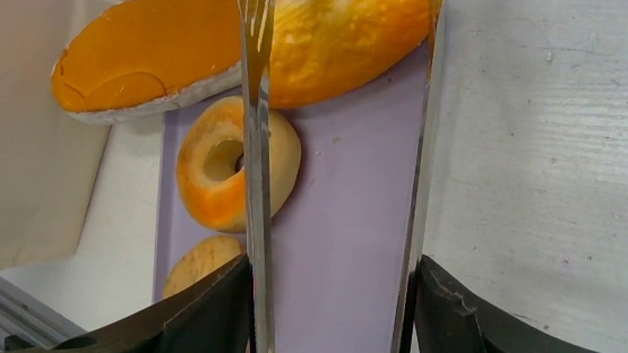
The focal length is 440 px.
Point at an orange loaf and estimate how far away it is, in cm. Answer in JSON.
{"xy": [351, 11], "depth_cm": 20.4}
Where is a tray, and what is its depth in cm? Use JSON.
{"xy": [338, 231], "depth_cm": 28.2}
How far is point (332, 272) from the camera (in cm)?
28.7
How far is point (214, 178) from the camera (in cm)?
29.5
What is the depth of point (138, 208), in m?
0.399
